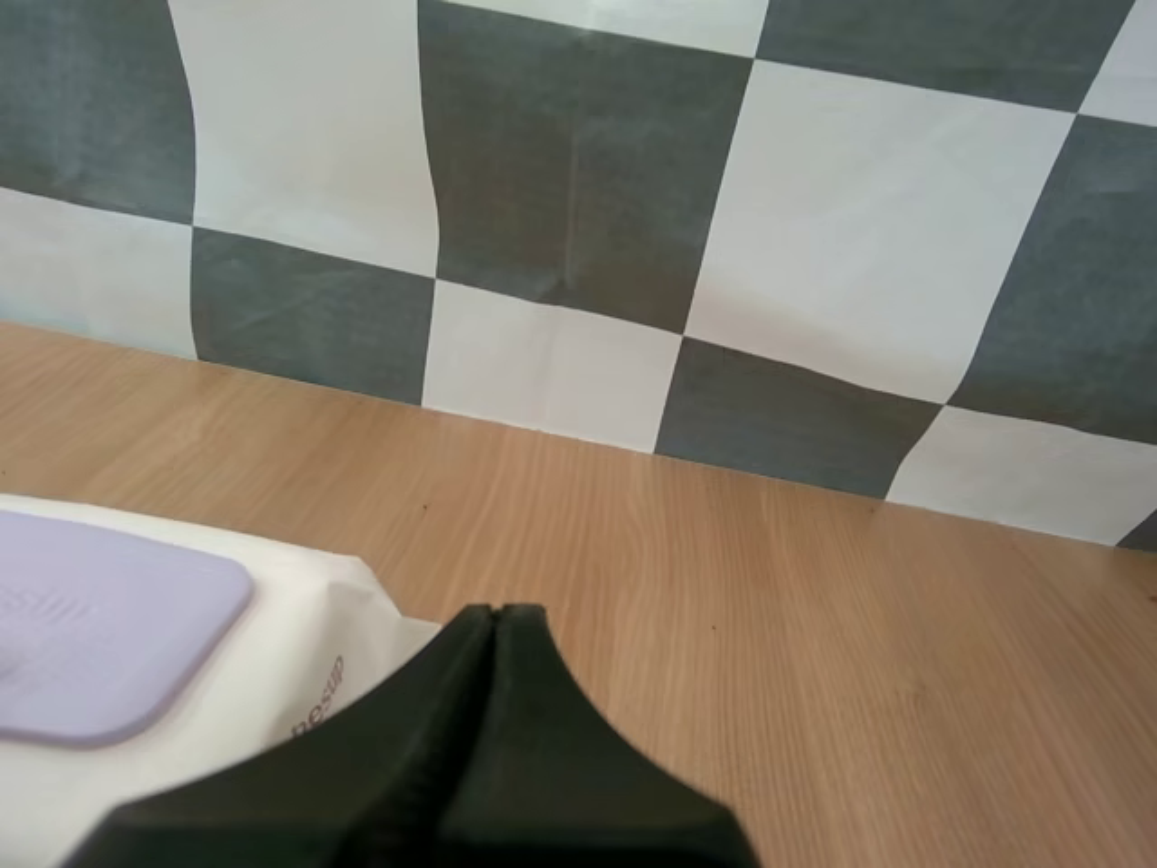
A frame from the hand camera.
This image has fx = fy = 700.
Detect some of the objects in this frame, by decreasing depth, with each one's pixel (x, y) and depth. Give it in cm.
1. white paper bag: [317, 632], 19.4 cm
2. purple plastic lid: [102, 630], 17.7 cm

